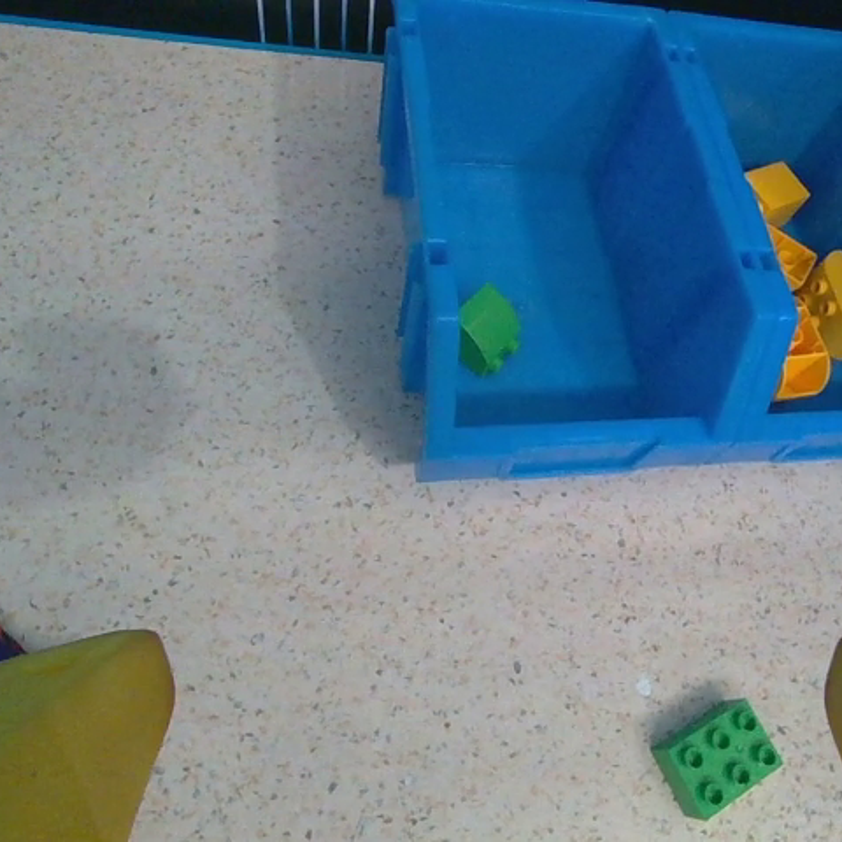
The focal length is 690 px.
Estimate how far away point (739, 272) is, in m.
0.303
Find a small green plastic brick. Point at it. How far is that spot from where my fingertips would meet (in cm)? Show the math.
Where the fingertips would meet: at (495, 670), depth ~ 9.3 cm
Small green plastic brick: at (721, 755), depth ~ 30.5 cm
Ahead = object depth - fingertip depth = 30.5 - 9.3 = 21.2 cm
Right of the fingertips ~ 10.5 cm
Down from the fingertips ~ 11.7 cm
Distance = sqrt(ahead**2 + right**2 + down**2) = sqrt(21.2**2 + 10.5**2 + 11.7**2) = 26.4 cm
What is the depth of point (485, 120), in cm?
41.3
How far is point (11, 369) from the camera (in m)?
0.331
